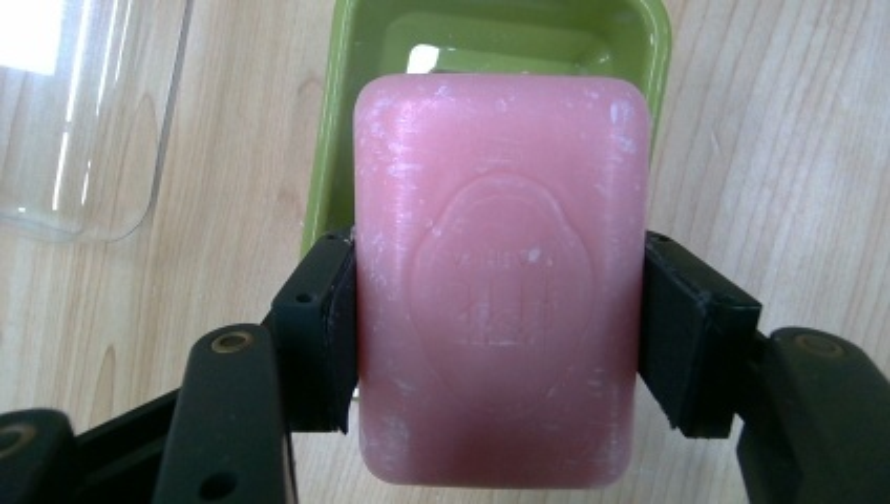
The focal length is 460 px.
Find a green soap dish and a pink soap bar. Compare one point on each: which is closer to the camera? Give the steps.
Green soap dish: at (563, 36), depth ≈ 13.4 cm
Pink soap bar: at (502, 158), depth ≈ 6.9 cm
Depths: 6.9 < 13.4
Answer: pink soap bar
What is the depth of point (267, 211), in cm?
16.6
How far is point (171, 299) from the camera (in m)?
0.171
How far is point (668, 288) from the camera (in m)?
0.076
